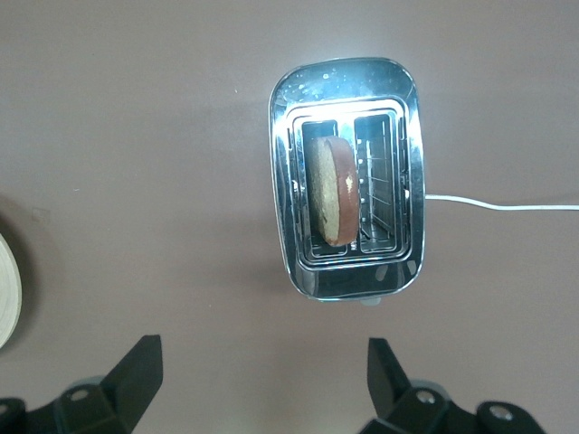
[INFO] the bread left-right offset from the jaws: 47 mm right.
[INFO] the bread forward offset from fingertips along the gripper's axis: 160 mm.
[INFO] Wrist camera up/down from the gripper's centerline toward the toaster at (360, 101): Up.
[INFO] the bread vertical offset from gripper line, tool frame: 91 mm up.
[INFO] the toaster left/right from fingers: 80 mm right.
